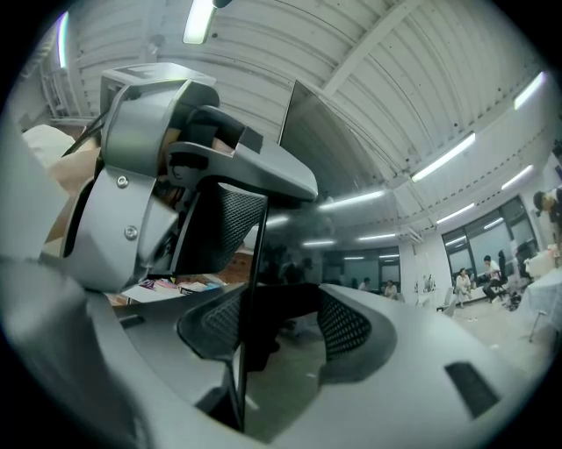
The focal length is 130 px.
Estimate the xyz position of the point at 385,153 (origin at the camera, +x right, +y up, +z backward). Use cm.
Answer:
(156.8, 106.3, -159.9)

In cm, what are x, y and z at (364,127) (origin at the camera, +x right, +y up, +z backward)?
(106.1, 124.0, -135.6)

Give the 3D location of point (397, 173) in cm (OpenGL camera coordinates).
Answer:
(205.1, 88.6, -188.0)

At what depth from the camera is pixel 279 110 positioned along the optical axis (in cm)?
132.1

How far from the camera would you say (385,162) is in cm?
175.9

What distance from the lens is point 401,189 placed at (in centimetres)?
217.1

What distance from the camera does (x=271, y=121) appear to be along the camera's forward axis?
4.746ft

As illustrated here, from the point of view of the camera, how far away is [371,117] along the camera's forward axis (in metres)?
1.216

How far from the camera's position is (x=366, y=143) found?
1.545 meters

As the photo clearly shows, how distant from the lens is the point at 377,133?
137.9 cm

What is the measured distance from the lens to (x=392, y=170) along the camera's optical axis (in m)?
1.860

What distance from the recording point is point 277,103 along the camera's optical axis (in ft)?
4.046
